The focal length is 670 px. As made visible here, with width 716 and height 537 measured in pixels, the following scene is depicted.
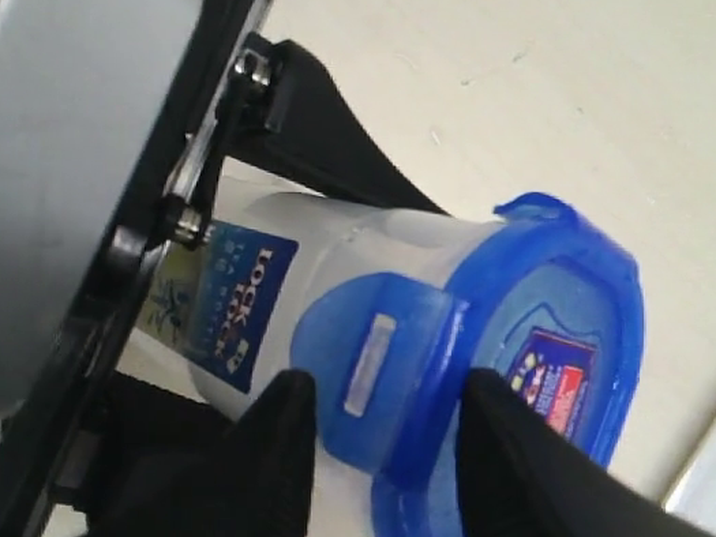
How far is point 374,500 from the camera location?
0.377 ft

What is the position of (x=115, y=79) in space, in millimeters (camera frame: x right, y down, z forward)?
(-34, -26, 94)

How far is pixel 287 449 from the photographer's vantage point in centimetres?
8.9

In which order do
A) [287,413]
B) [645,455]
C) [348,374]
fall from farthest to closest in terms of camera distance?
[645,455], [348,374], [287,413]

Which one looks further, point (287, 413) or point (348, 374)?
point (348, 374)

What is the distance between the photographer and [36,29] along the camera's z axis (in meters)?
0.08

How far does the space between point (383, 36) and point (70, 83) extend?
0.22 metres

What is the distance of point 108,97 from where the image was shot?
0.311 ft

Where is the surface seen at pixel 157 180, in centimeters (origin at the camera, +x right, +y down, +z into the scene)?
(-3.4, -1.5, 11.6)

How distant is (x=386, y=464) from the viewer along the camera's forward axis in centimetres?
11.1

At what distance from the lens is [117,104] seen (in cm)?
9.6

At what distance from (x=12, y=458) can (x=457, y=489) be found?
0.07 metres

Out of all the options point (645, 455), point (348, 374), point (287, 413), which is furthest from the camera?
point (645, 455)

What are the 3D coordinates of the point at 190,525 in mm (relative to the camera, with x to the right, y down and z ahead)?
(-17, 26, 68)

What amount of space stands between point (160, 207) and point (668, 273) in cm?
24.0

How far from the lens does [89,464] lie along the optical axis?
12.9cm

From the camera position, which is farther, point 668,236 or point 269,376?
point 668,236

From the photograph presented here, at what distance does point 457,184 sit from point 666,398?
4.94 inches

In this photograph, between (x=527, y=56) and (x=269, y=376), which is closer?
(x=269, y=376)

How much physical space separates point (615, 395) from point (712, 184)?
0.19 meters

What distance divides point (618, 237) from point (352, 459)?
212 millimetres

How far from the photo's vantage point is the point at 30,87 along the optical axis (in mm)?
86

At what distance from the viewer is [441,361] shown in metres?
0.11
